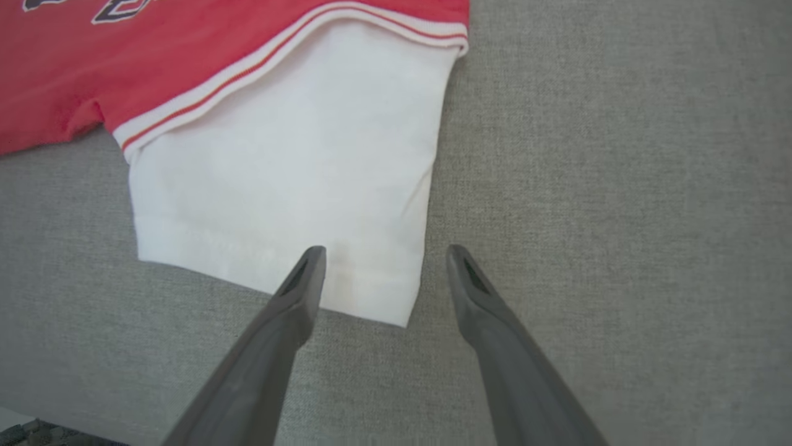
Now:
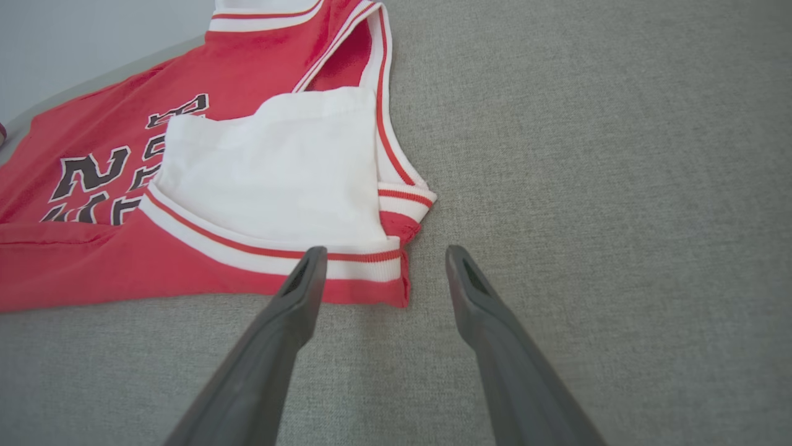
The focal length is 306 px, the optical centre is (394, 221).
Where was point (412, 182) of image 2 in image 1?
moved
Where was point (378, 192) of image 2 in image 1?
moved
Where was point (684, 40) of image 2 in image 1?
out of view
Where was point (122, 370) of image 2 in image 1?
[83, 283]
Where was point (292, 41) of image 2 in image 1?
out of view
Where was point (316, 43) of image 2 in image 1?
out of view
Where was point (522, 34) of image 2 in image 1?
out of view
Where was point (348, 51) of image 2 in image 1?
out of view
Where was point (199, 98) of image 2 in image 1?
out of view
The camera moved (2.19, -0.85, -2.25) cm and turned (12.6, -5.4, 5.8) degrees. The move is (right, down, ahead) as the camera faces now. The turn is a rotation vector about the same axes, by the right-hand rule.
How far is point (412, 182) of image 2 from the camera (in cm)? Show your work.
Same point in image 1: it moved, so can't triangulate
Estimated depth ≈ 14.5 cm
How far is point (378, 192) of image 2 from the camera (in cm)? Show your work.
Same point in image 1: it moved, so can't triangulate
Estimated depth ≈ 14.0 cm
